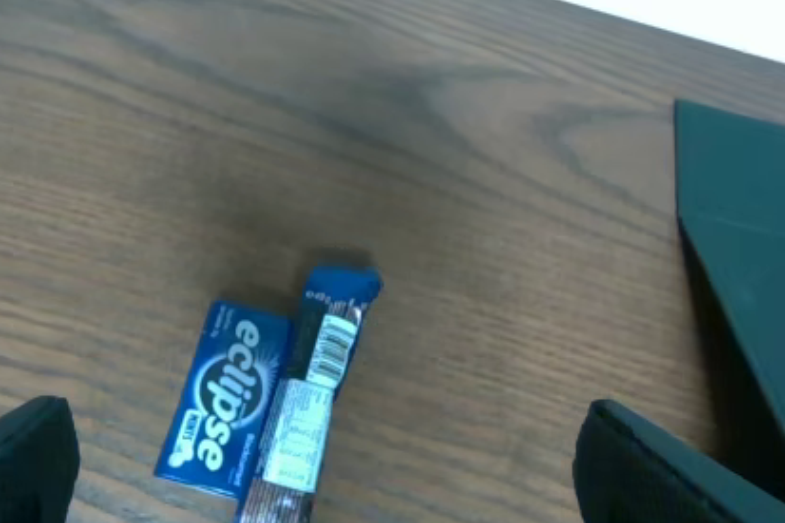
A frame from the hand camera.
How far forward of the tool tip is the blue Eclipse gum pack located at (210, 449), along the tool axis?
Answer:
11.1 centimetres.
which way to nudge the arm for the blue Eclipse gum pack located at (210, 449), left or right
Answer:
Left.
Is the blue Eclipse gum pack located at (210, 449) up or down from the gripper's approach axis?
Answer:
Down.
